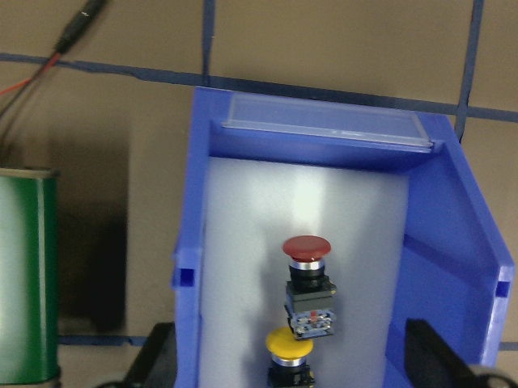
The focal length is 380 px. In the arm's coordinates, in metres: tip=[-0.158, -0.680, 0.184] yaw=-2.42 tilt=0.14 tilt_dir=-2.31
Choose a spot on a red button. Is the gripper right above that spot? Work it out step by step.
Red button: at (304, 248)
Going straight down, the gripper lands at: (250, 245)
Gap right in the image ≈ 0.038 m
Gap up in the image ≈ 0.004 m
Image right, in the arm's axes = (cos(yaw), sin(yaw)) = (cos(-2.42), sin(-2.42)) = (-0.751, -0.661)
Image up, in the arm's axes = (-sin(yaw), cos(yaw)) = (0.661, -0.751)
Move = gap right × image right + gap up × image up = 0.038 × (-0.751, -0.661) + 0.004 × (0.661, -0.751) = (-0.026, -0.028) m
New position = tip + move = (-0.158, -0.680) + (-0.026, -0.028) = (-0.184, -0.708) m
Length of the move = √((-0.026)² + (-0.028)²) = 0.038 m
Lined up (within 0.02 m)? 0.038 ≥ 0.02, so no
